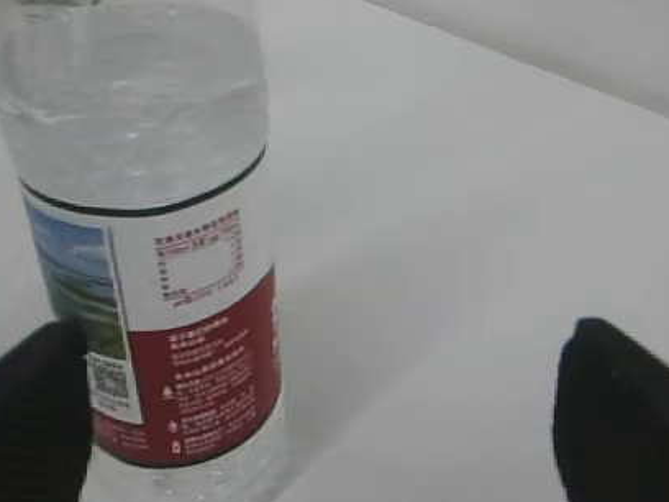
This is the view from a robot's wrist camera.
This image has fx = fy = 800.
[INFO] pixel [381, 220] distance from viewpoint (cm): 38
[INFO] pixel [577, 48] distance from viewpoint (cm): 50
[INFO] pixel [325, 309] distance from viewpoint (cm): 33
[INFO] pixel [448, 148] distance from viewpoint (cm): 43
